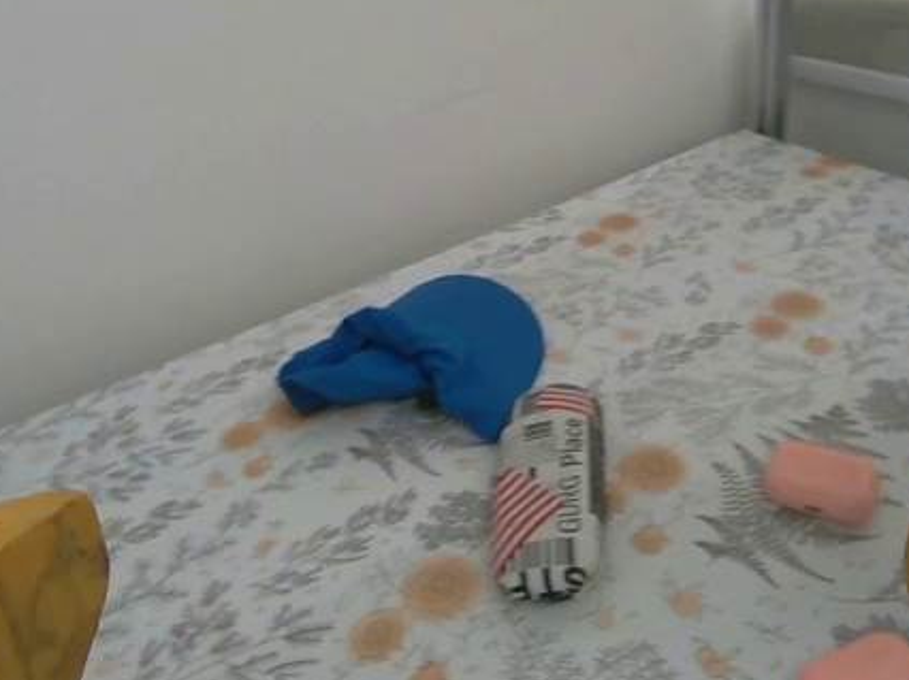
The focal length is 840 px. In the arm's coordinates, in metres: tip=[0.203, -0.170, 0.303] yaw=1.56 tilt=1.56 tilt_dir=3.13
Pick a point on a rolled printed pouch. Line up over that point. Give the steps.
Rolled printed pouch: at (549, 495)
Spot straight below the gripper: below the image
Error right in the image: about -0.001 m
Error up in the image: about 0.279 m
Image right, in the arm's axes = (cos(yaw), sin(yaw)) = (cos(1.56), sin(1.56)) = (0.011, 1.000)
Image up, in the arm's axes = (-sin(yaw), cos(yaw)) = (-1.000, 0.011)
Move = error right * image right + error up * image up = -0.001 * (0.011, 1.000) + 0.279 * (-1.000, 0.011) = (-0.279, 0.002) m
Target = tip + move = (0.203, -0.170) + (-0.279, 0.002) = (-0.076, -0.168) m
Length of the move = sqrt((-0.279)^2 + 0.002^2) = 0.279 m
Lined up already (within 0.02 m)? 0.279 >= 0.02, so no
